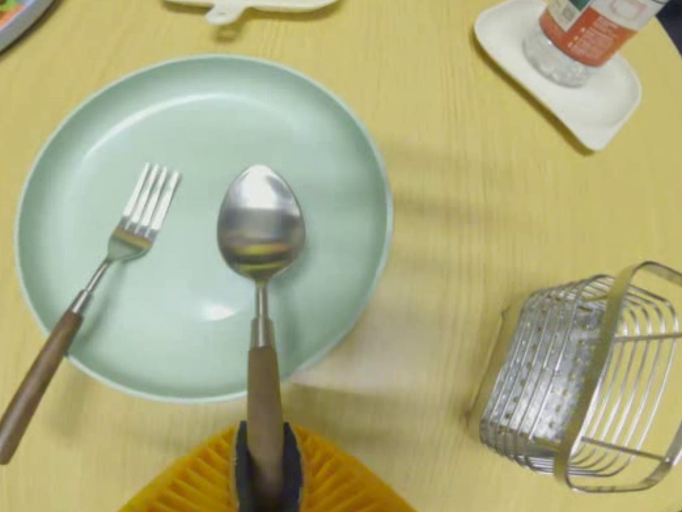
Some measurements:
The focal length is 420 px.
### Work out which of the surface at (x=174, y=482) and the white tray at (x=584, y=108) is closer to the camera.
surface at (x=174, y=482)

### The surface at (x=123, y=290) is how far from the camera? Report lengths in inches. Leave out the unit.
7.8

### Camera-to-surface at (x=253, y=29) range? Report lengths in inches. Leave out the unit.
10.2

### Give the depth of the surface at (x=406, y=128) relative to the camera. Report lengths in inches. Leave out the unit.
9.7

### Compute the depth of the surface at (x=392, y=390) in camera coordinates. Report lengths in inches. Leave out the unit.
8.0

